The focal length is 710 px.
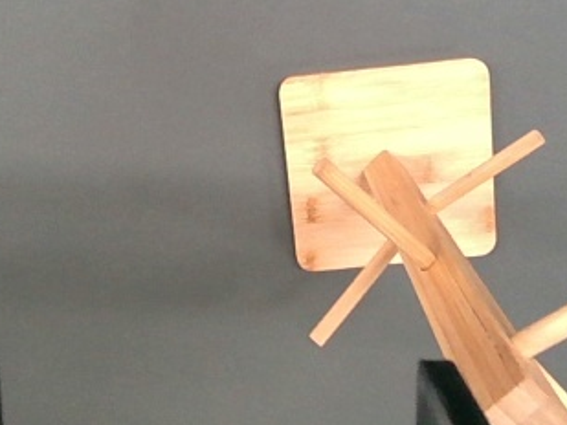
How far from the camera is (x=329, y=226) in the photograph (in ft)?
1.909

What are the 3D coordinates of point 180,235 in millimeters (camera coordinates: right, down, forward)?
(-86, 18, 592)

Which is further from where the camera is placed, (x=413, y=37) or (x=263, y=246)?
(x=263, y=246)

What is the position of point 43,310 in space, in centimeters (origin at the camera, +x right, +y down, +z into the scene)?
(-20.7, 8.4, 61.1)

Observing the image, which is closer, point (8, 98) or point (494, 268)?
point (8, 98)

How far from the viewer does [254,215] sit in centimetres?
58.8

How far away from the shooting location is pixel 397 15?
1.773ft

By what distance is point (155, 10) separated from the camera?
1.757 ft

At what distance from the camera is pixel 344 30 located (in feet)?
1.782

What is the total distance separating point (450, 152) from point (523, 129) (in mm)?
63

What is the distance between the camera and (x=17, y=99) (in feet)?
1.821

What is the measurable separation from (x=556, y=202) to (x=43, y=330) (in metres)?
0.444

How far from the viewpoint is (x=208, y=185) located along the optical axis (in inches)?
22.83

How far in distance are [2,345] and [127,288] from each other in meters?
0.125

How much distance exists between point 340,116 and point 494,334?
0.987 feet

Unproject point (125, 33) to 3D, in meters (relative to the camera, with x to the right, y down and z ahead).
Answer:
(-0.124, -0.140, 0.541)

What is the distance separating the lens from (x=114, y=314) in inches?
24.13

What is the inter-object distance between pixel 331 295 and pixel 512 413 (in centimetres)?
36.5

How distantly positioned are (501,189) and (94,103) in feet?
1.101

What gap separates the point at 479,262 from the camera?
1.984ft
